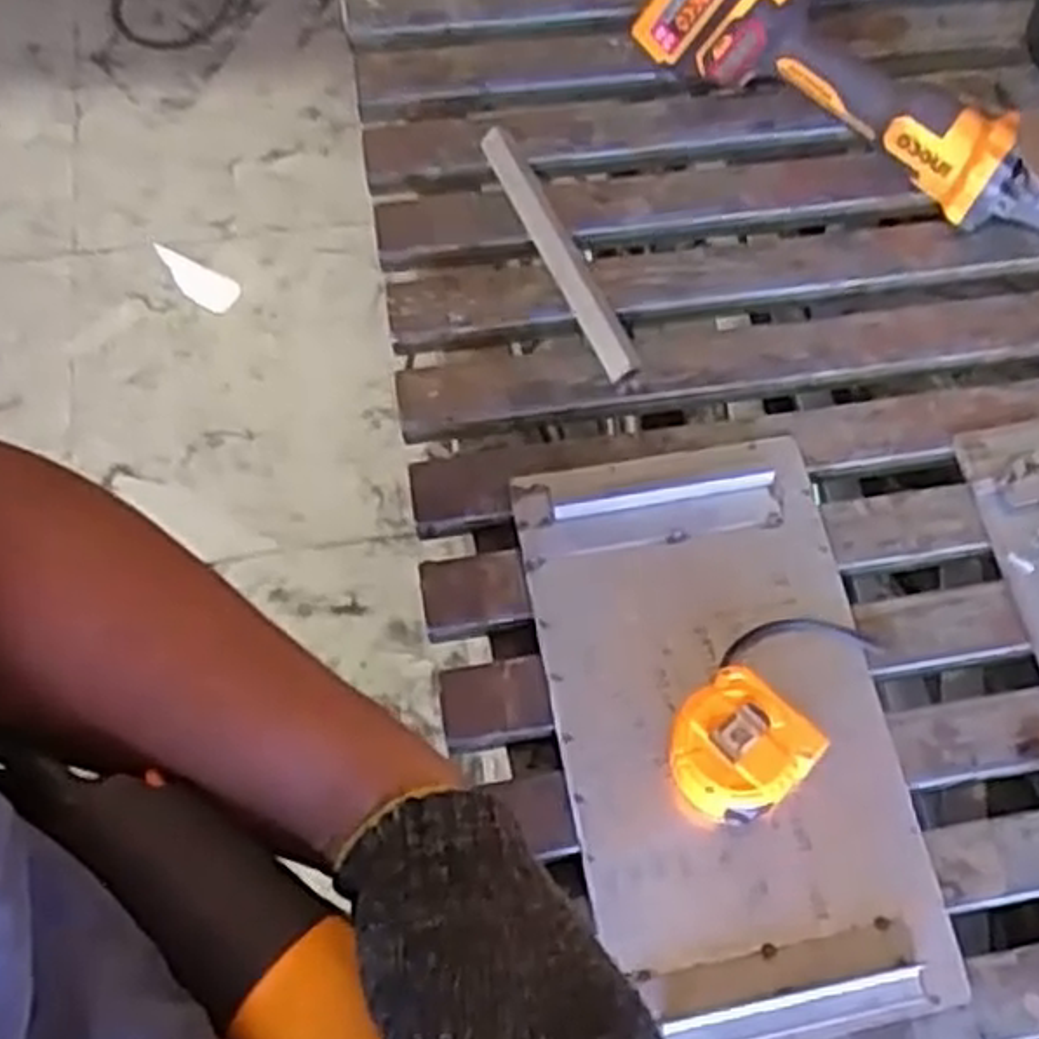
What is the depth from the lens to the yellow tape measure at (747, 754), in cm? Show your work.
Edges: (789, 701), (684, 806)
True size across the view ≈ 8.9 cm
Apparent size = √((789 − 684)² + (806 − 701)²) = 148 px
Focal length ≈ 1140 px
Depth = focal length × true size / apparent size = 1140 × 8.9 / 148 = 68.6 cm
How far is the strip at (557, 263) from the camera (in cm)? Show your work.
Edges: (489, 129), (630, 378)
True size across the view ≈ 21.3 cm
Apparent size = √((630 − 489)² + (378 − 129)²) = 286 px
Depth = focal length × true size / apparent size = 1140 × 21.3 / 286 = 84.9 cm
